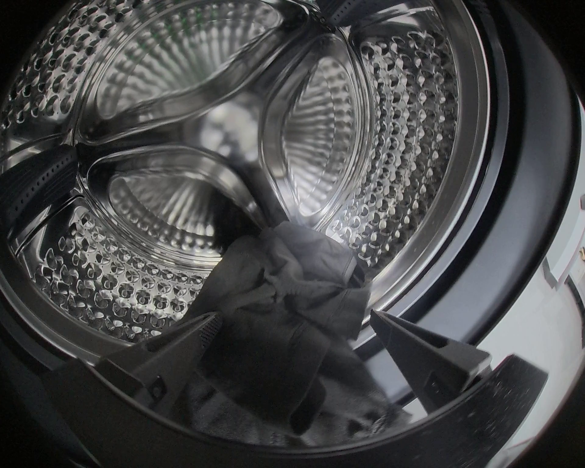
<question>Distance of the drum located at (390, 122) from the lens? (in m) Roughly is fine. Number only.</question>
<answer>0.20</answer>
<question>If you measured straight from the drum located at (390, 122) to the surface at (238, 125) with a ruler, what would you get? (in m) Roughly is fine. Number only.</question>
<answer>0.23</answer>
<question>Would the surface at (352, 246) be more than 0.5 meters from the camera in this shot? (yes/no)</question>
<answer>no</answer>
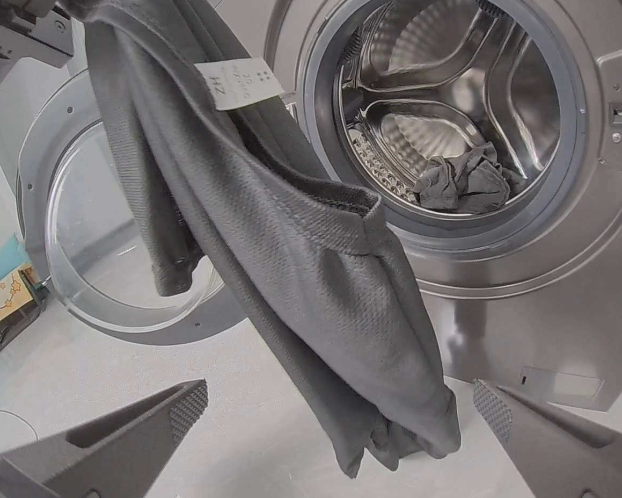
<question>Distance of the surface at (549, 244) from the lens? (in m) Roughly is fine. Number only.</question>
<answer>0.24</answer>
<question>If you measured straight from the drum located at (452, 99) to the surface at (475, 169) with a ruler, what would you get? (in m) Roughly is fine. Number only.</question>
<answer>0.19</answer>
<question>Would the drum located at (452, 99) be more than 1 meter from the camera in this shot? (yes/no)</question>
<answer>no</answer>
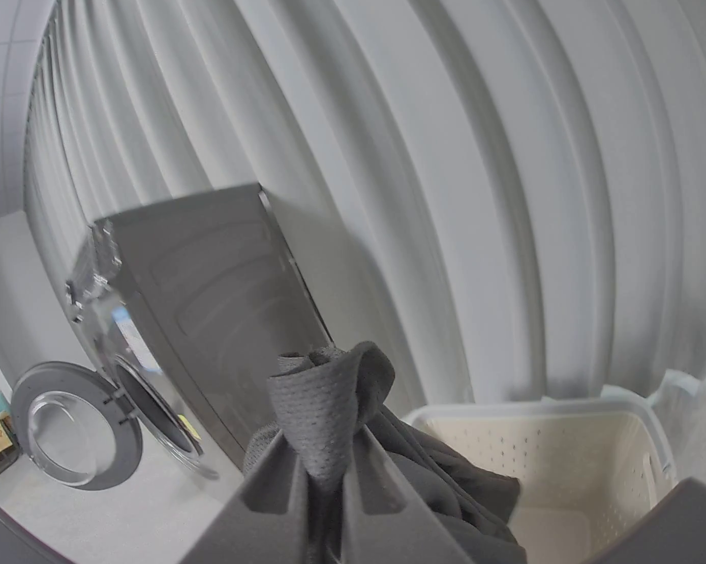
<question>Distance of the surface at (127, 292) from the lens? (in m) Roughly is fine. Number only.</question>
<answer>0.29</answer>
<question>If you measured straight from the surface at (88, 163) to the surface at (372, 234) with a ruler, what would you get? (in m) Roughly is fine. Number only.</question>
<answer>1.48</answer>
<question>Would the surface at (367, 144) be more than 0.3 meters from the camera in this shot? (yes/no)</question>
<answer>yes</answer>
